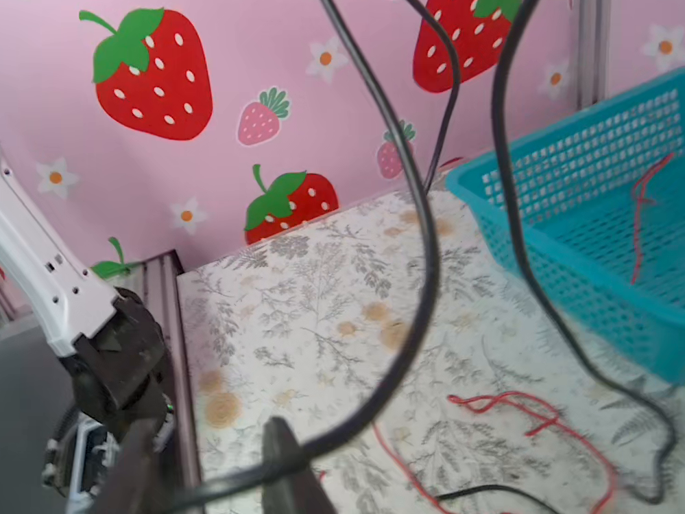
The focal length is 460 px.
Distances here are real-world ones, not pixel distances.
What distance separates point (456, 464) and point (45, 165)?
23.48 inches

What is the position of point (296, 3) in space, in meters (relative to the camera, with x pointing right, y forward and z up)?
(-0.061, 0.617, 0.331)

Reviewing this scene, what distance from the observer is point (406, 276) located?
60.8 cm

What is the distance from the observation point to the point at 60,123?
0.562 metres

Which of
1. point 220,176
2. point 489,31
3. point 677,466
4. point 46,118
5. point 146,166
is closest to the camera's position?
point 677,466

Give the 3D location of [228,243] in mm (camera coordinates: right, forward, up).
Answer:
(-193, 766, 19)

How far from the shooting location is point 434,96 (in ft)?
2.553

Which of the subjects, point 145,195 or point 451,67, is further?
point 451,67

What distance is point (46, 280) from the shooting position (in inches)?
13.60

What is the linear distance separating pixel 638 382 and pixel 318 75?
0.479 m

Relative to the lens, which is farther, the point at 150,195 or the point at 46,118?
the point at 150,195

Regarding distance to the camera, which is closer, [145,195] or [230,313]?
[230,313]

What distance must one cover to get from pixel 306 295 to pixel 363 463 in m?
0.215

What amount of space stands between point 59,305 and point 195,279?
31.8 cm

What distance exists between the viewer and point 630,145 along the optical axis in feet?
2.099

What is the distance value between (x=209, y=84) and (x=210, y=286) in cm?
27.5

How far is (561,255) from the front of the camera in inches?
17.37

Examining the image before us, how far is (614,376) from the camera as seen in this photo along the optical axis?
0.484 metres

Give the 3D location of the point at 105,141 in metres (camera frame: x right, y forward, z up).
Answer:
(-0.342, 0.601, 0.154)

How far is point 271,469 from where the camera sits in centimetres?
8.6

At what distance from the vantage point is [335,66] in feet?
2.251

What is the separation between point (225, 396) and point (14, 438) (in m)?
0.259

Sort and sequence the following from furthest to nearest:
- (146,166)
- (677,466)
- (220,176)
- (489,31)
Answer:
(489,31)
(220,176)
(146,166)
(677,466)
